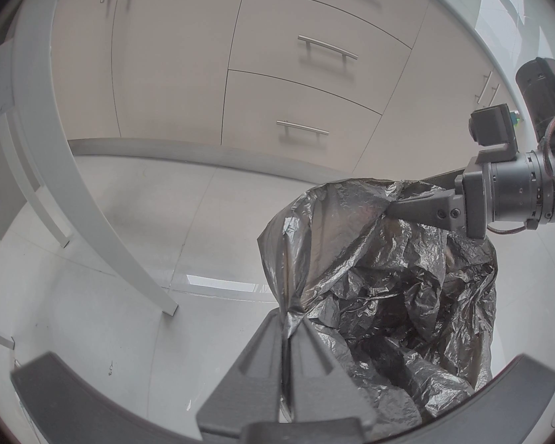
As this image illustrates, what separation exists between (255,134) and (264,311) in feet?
1.538

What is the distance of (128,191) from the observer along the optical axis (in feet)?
1.424

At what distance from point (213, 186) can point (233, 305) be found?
0.372 metres

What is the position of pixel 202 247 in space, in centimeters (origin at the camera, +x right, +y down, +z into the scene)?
(-17.6, 5.9, 38.2)

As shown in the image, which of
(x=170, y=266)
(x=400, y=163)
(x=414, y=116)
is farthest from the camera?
(x=400, y=163)

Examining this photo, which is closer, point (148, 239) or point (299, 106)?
point (148, 239)

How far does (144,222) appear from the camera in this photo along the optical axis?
1.256 ft

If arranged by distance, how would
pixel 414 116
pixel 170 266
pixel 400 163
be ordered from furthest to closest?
pixel 400 163 → pixel 414 116 → pixel 170 266

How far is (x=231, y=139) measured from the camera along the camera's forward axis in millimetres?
485

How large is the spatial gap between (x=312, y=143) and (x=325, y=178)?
0.179m

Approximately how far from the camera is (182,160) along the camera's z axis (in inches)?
23.22

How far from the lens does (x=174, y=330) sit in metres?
0.249

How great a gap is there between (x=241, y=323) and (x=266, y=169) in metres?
0.509

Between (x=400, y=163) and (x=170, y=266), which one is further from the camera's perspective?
(x=400, y=163)

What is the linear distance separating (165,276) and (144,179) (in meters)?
0.376

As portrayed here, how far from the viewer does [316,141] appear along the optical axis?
49.0 cm

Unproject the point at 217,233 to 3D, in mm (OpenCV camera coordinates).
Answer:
(-150, 29, 417)

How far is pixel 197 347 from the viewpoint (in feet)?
0.789

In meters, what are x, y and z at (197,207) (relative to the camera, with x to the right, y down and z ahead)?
(-0.226, -0.040, 0.457)

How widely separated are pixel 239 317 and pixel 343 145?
547 millimetres

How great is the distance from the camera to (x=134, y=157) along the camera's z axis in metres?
0.550

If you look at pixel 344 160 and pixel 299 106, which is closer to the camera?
pixel 299 106

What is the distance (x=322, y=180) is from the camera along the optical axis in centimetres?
65.7
